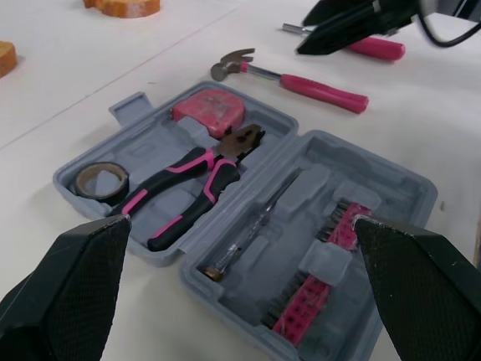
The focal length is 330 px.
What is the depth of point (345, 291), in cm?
21.5
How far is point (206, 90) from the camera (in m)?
0.341
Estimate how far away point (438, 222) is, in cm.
27.4
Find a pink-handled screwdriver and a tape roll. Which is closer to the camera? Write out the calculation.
Pink-handled screwdriver: pixel (383, 49), depth ≈ 44.6 cm
Tape roll: pixel (102, 182), depth ≈ 26.8 cm
Depths: 26.8 < 44.6
Answer: tape roll
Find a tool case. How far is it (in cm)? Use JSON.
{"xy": [339, 171], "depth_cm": 28.6}
